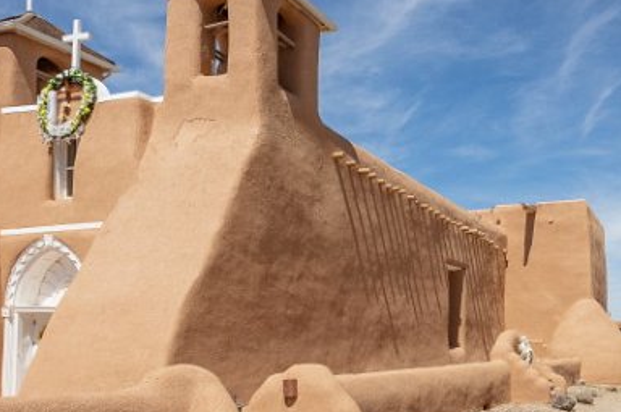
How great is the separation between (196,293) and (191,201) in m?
1.66

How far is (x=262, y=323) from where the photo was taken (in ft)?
39.9

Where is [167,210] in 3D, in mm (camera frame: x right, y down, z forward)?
(-2089, 73, 12221)

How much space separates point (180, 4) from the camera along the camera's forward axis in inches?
548

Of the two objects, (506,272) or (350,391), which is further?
(506,272)

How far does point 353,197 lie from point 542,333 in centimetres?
1412

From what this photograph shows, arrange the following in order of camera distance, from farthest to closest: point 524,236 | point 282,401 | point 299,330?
1. point 524,236
2. point 299,330
3. point 282,401

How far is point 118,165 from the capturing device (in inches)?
545

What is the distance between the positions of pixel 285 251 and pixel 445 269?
7.86 meters

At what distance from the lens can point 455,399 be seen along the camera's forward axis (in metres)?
14.9

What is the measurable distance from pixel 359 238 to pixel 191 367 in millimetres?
6656

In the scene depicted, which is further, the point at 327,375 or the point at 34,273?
the point at 34,273

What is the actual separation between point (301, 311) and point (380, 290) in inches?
122

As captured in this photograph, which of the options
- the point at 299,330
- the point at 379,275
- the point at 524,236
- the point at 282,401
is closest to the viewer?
the point at 282,401

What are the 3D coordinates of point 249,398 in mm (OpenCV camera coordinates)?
(-847, 2695, 11670)

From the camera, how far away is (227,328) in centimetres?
1148

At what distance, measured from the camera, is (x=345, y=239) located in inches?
579

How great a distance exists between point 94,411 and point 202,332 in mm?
3476

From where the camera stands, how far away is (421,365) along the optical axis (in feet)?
56.9

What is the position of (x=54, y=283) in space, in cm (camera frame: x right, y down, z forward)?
(-450, 137, 1470)

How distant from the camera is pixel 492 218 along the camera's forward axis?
92.7ft

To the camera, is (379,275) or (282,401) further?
(379,275)

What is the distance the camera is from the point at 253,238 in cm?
1214
